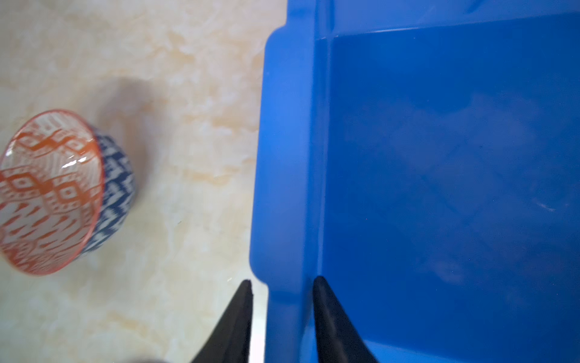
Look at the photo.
> depth from camera for the blue plastic bin at (439, 157)
I need it in mm. Answer in a sentence.
I'd say 138 millimetres.
> Are the camera and the spot at pixel (310, 100) separated by more than 30 millimetres?
yep
> How much distance separates the camera from the spot at pixel (365, 289)? I need it in mm. Tell me briefly.
141 millimetres, roughly.
> camera to the spot at pixel (163, 177) distance pls
I need it in mm. Tell me briefly.
199 millimetres from the camera.
